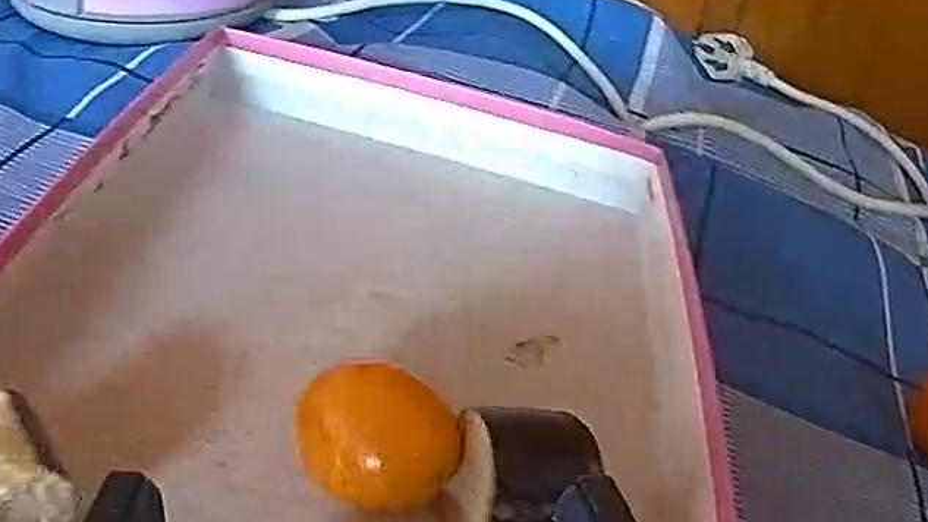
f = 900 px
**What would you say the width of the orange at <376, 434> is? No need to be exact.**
It's about 4 centimetres across.

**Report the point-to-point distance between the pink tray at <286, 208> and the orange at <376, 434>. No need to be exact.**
It comes to 13 centimetres.

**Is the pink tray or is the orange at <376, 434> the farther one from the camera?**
The more distant is the pink tray.

